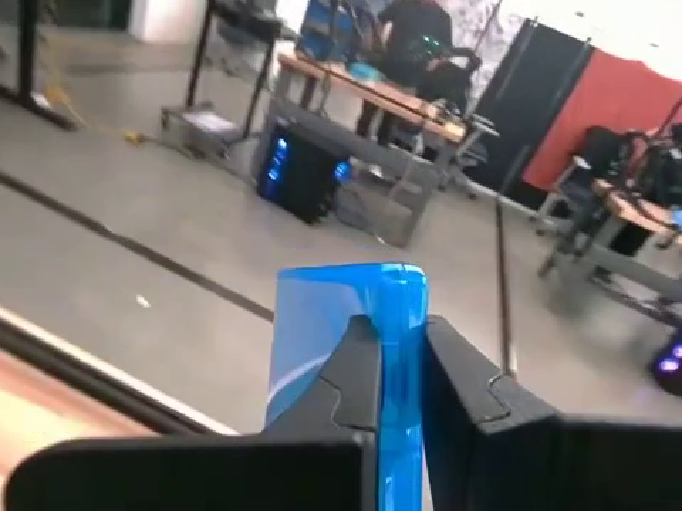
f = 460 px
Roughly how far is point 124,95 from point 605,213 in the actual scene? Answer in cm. Just about 365.1 centimeters.
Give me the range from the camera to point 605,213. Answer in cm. About 310.7 centimeters from the camera.
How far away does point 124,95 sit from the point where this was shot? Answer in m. Depth: 3.560 meters.
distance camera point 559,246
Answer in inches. The depth is 137.0 inches.
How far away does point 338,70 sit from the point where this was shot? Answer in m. 2.949 meters, roughly.
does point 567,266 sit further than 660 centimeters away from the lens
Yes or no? no
